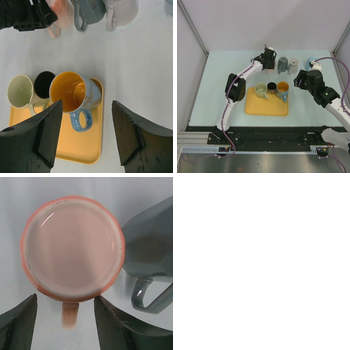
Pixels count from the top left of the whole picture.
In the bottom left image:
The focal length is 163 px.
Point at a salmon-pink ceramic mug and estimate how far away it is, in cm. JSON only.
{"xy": [71, 247], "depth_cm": 11.6}
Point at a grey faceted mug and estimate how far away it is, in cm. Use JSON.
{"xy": [165, 247], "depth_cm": 11.9}
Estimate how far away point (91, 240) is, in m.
0.12
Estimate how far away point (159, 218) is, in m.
0.12
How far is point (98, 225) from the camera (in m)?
0.12
